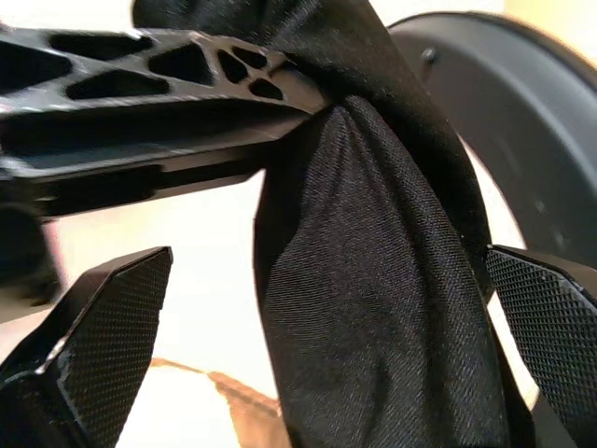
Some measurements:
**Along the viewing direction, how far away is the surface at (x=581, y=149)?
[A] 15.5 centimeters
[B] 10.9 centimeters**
A

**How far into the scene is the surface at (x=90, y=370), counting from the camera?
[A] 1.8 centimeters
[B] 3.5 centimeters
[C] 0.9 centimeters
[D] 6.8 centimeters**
D

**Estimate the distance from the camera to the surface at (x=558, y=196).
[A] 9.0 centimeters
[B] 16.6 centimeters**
B

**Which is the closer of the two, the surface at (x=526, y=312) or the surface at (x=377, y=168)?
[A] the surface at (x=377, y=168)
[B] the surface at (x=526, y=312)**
B

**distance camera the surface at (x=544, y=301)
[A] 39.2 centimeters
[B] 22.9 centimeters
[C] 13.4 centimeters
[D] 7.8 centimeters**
D

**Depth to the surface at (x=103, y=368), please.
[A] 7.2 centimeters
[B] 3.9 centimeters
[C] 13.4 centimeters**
A

